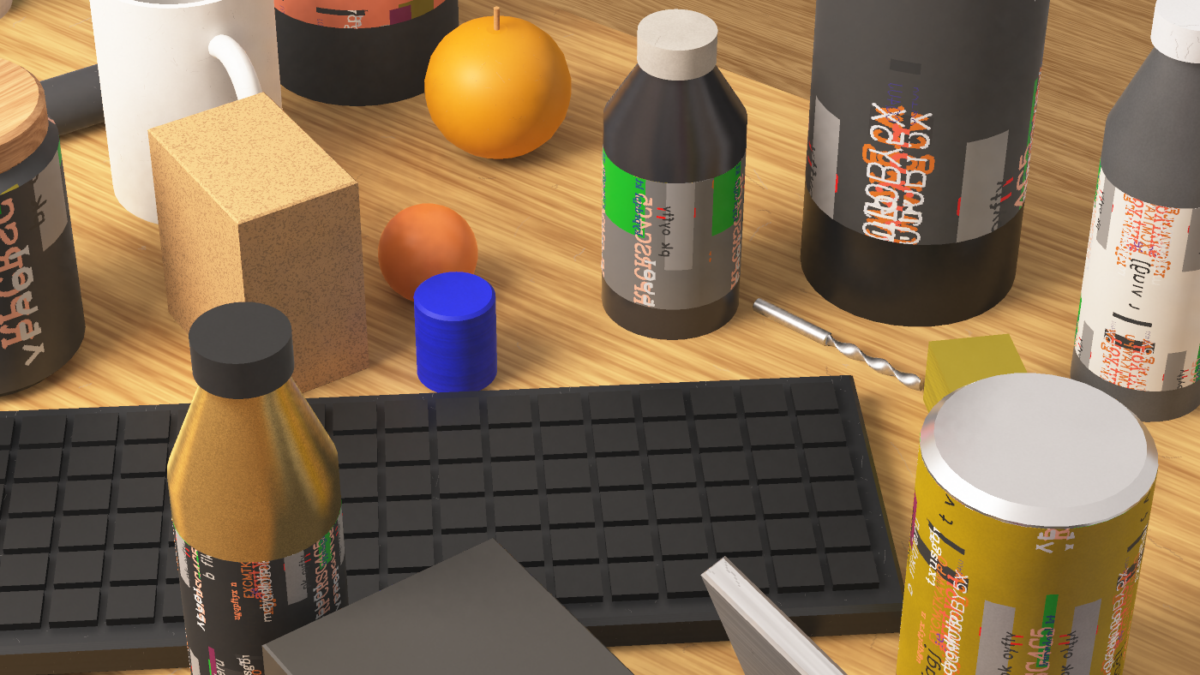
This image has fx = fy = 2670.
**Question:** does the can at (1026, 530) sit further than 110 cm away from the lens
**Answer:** No.

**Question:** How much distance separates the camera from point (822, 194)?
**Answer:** It's roughly 105.1 cm from the lens.

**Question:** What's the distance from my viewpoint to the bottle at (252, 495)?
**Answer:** The depth is 79.0 cm.

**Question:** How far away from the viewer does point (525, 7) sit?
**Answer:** The depth is 125.7 cm.

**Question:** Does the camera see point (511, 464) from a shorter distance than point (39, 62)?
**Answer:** Yes.

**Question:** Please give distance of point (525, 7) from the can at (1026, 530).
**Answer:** Estimated: 52.3 cm.

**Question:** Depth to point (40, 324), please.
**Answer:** The depth is 100.8 cm.

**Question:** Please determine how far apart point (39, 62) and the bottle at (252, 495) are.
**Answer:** 48.3 cm or so.

